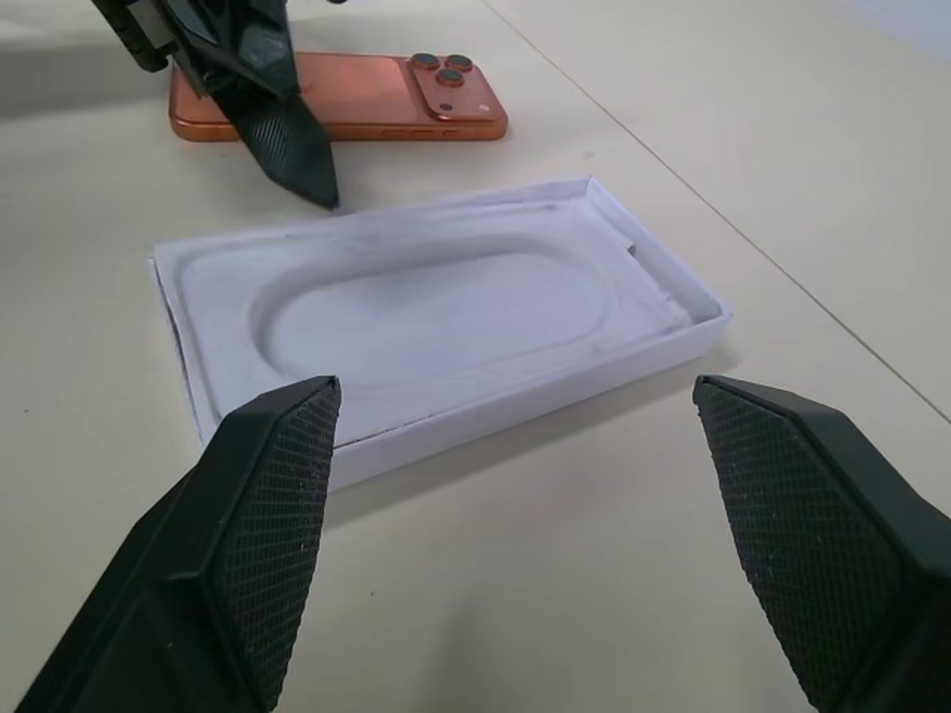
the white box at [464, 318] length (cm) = 18.8
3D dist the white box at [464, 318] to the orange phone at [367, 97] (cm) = 15.1
